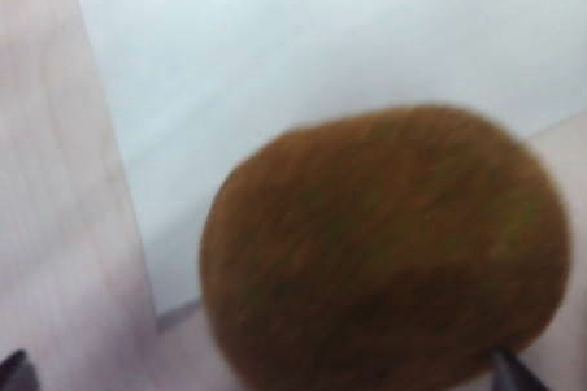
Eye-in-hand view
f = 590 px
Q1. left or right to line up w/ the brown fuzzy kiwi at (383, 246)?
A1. right

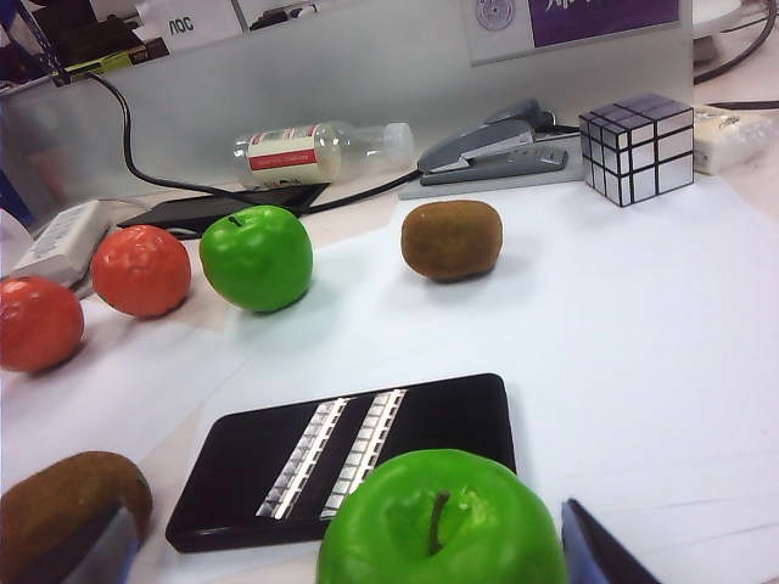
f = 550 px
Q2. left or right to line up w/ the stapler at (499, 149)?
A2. right

